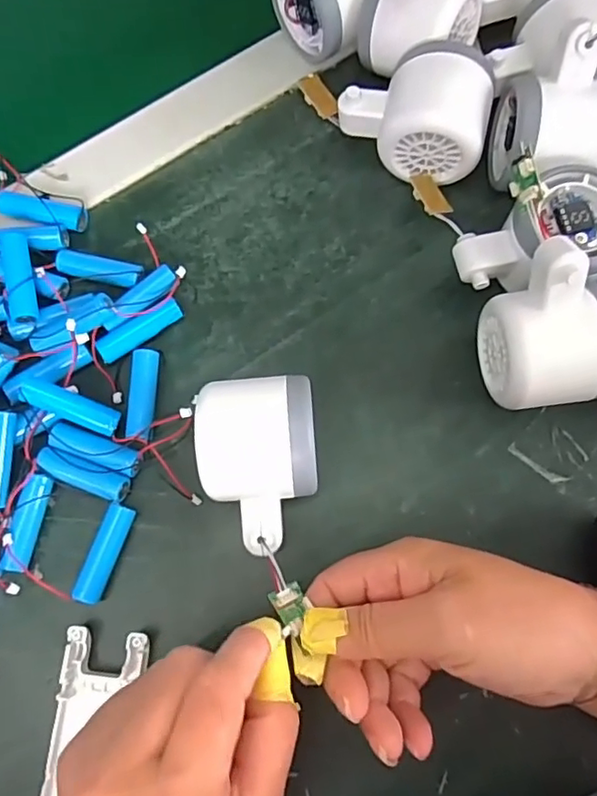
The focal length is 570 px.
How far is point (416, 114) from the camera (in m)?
0.30
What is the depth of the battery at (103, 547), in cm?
29.1
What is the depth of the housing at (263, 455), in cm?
27.9
